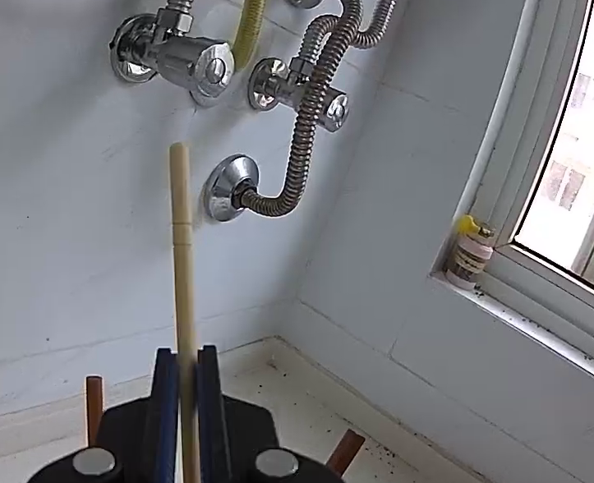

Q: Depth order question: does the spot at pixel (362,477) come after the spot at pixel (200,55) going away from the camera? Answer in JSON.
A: {"value": true}
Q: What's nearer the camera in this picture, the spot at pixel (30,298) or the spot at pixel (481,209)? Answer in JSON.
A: {"value": "spot at pixel (30,298)"}
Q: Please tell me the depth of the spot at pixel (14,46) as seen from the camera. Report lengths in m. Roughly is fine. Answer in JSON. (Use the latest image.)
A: {"value_m": 0.24}
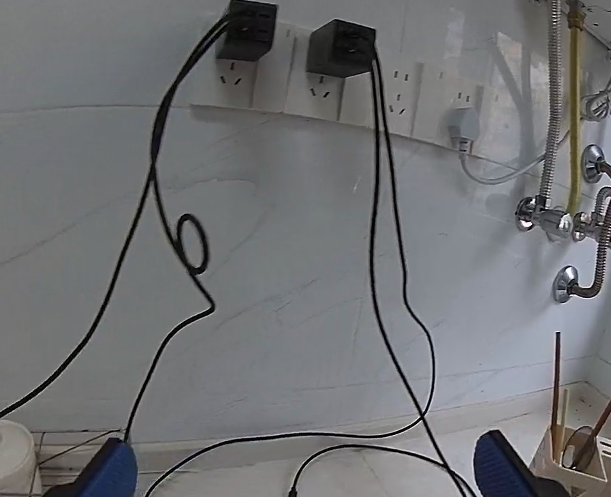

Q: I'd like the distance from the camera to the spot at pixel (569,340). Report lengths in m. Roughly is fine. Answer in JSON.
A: {"value_m": 0.65}
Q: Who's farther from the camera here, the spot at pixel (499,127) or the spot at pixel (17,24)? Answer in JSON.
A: {"value": "spot at pixel (499,127)"}
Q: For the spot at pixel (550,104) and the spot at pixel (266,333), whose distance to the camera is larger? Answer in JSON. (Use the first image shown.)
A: {"value": "spot at pixel (266,333)"}
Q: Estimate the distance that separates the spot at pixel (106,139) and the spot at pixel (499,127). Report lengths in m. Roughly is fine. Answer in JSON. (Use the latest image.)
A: {"value_m": 0.44}
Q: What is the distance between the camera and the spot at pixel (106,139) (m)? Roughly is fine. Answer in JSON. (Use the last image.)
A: {"value_m": 0.34}
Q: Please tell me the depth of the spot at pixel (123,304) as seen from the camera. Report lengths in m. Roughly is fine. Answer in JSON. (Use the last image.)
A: {"value_m": 0.39}
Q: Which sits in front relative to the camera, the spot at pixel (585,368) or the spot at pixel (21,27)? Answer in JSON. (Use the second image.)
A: {"value": "spot at pixel (21,27)"}
